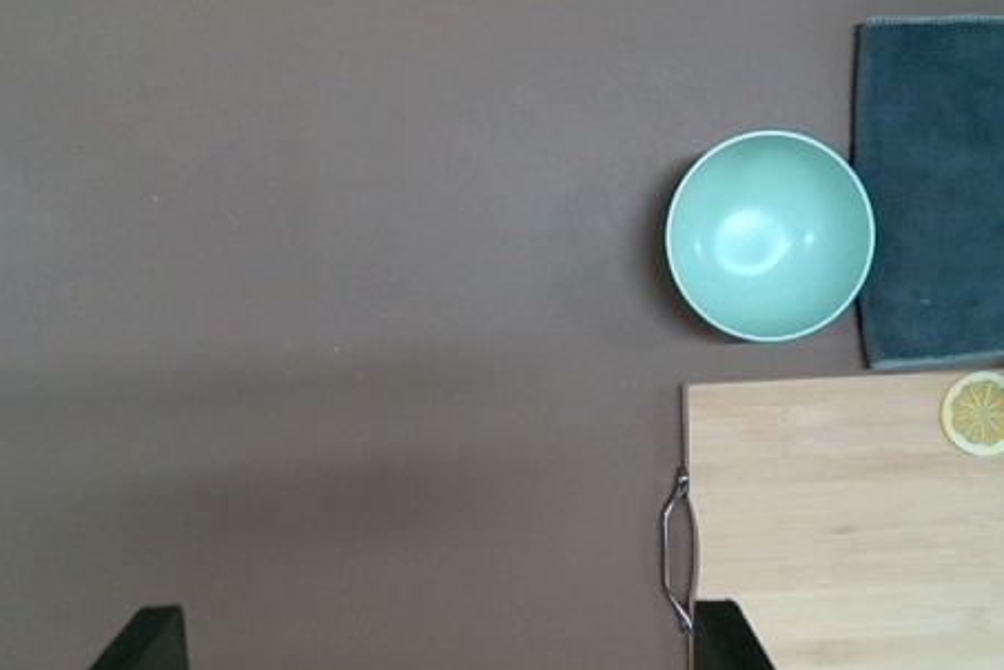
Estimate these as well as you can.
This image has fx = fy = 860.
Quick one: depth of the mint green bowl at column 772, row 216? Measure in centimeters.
58.2 cm
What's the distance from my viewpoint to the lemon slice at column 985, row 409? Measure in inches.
23.1 in
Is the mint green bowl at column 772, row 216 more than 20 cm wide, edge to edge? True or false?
false
